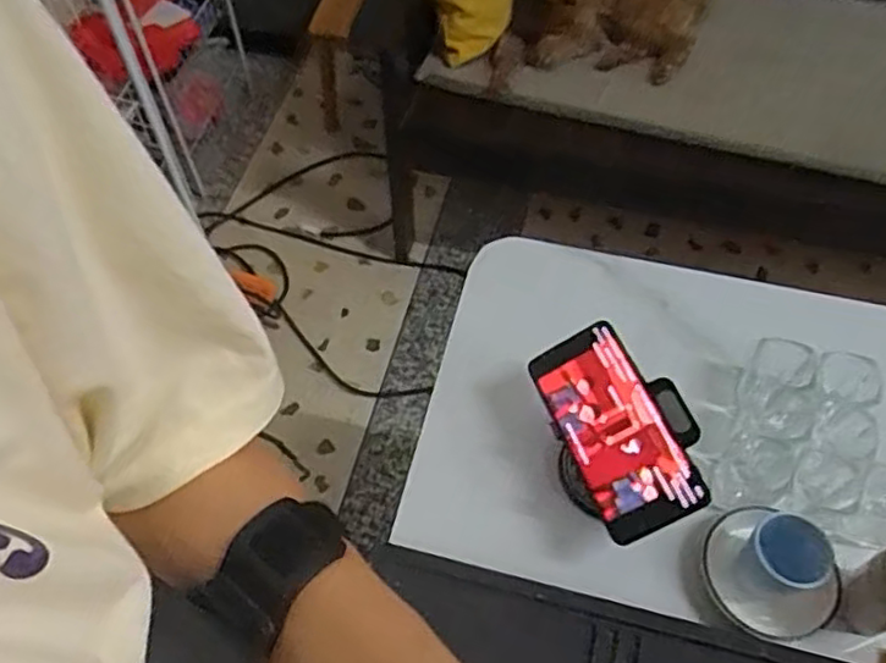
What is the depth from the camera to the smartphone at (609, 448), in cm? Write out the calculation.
Edges: (577, 333), (672, 525)
Physical size across the line of sight ≈ 16.6 cm
Size in pixels = √((672 − 577)² + (525 − 333)²) = 214 px
Focal length ≈ 750 px
Depth = focal length × physical size ÷ size in pixels = 750 × 16.6 ÷ 214 = 58.2 cm
